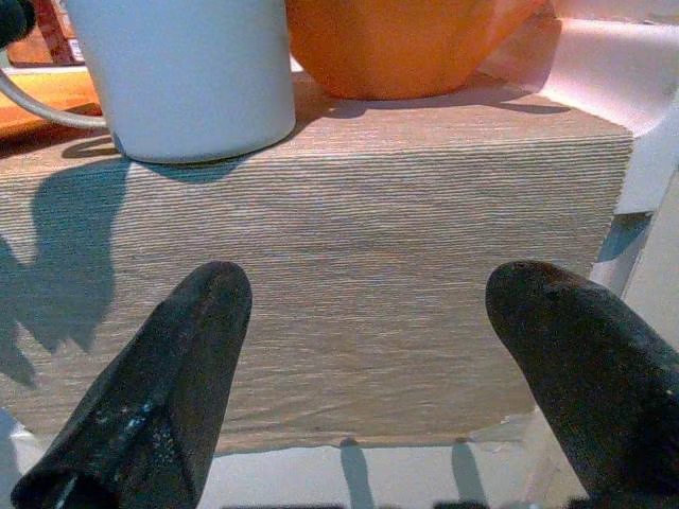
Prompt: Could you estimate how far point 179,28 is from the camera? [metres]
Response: It's about 0.132 m away.

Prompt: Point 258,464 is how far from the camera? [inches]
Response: It's 11.1 in away.

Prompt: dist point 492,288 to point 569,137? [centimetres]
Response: It comes to 8.7 cm.

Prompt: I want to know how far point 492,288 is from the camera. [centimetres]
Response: 10.4 cm, roughly.

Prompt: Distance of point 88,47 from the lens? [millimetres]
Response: 146 mm from the camera.

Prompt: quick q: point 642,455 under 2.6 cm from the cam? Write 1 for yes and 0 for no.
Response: 0

